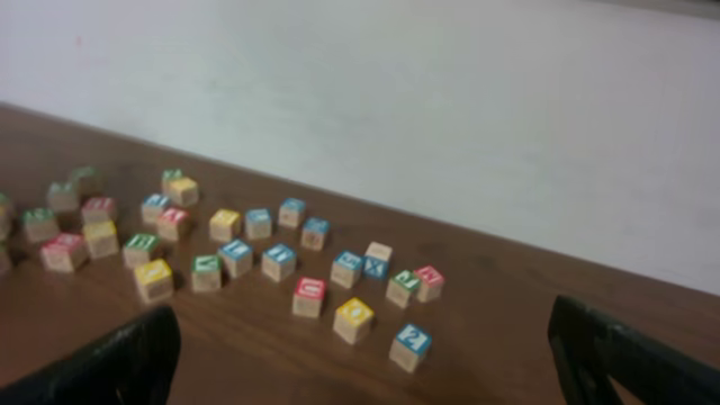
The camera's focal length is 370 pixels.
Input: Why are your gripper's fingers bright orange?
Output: The gripper's fingers are not orange; they are black.
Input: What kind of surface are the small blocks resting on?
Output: They are resting on a dark brown surface.
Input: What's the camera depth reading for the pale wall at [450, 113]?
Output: 55.3 cm.
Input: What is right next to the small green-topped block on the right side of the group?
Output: A block with a red or pink top.
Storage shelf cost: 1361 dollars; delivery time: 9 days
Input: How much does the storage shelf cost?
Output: The storage shelf costs 1361 dollars.
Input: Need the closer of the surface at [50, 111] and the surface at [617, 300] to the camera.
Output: The surface at [617, 300].
